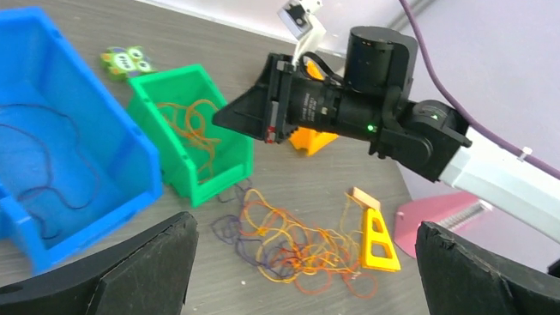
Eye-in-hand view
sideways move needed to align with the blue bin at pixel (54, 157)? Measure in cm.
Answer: I'd say 31.1 centimeters to the left.
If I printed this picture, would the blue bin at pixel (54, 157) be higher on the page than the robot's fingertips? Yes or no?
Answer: Yes.
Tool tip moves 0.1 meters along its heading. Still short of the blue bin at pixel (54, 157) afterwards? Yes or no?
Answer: yes
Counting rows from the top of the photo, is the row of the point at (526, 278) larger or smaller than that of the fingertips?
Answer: The row number is larger for the point at (526, 278).
